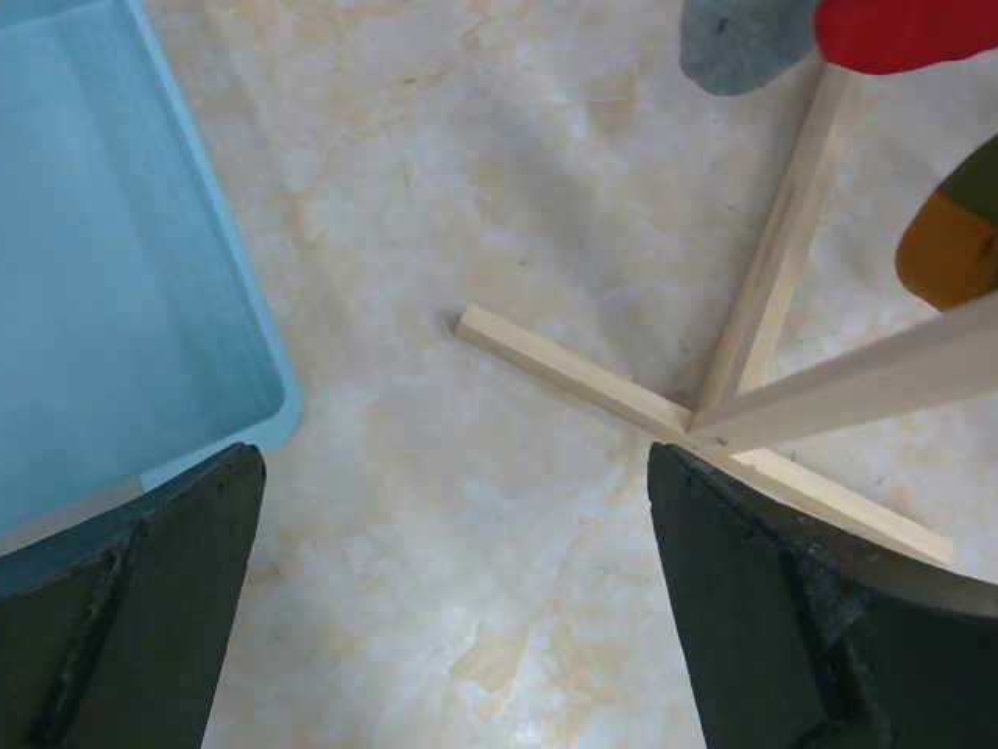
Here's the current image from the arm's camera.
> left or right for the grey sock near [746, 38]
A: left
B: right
B
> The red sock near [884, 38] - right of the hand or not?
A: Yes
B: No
A
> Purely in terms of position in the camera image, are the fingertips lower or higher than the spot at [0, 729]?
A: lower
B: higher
B
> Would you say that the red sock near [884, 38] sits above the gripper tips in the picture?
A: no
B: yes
B
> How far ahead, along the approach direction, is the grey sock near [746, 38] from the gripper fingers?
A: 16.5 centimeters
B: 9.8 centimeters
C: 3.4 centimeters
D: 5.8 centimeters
A
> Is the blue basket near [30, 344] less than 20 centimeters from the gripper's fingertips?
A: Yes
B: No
B
